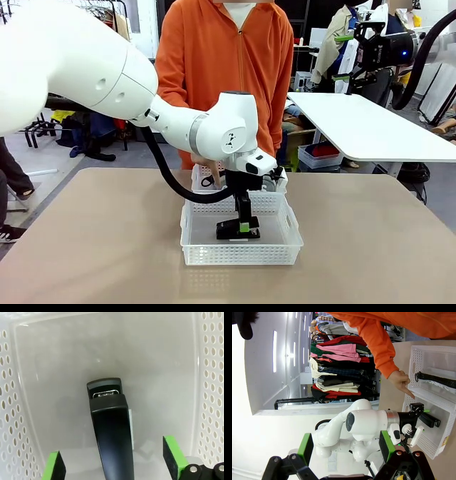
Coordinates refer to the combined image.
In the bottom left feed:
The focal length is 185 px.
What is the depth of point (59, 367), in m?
0.17
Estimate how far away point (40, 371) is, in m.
0.17
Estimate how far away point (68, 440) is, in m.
0.19
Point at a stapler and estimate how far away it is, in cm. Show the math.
Position in the image: (112, 441)
Opposite edges: (96, 438), (131, 432)
Size in the image = √((131 - 96)² + (438 - 432)²) = 36 px
Actual size ≈ 2.7 cm
Depth = focal length · actual size / size in the image = 185 · 2.7 / 36 = 13.9 cm
